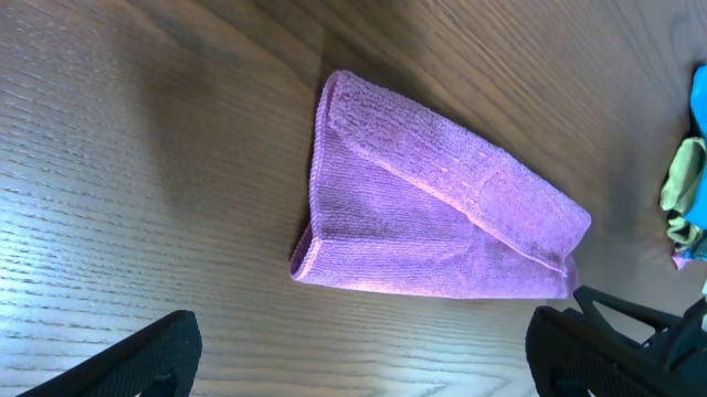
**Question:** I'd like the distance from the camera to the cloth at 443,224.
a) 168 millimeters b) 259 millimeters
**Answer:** b

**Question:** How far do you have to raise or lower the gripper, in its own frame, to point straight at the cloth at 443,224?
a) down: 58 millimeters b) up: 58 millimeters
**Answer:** a

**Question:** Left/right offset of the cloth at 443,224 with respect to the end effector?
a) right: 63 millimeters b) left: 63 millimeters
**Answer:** a

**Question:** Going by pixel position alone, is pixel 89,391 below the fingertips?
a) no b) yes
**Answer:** b

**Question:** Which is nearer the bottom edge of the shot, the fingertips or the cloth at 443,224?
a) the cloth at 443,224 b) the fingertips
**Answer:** b

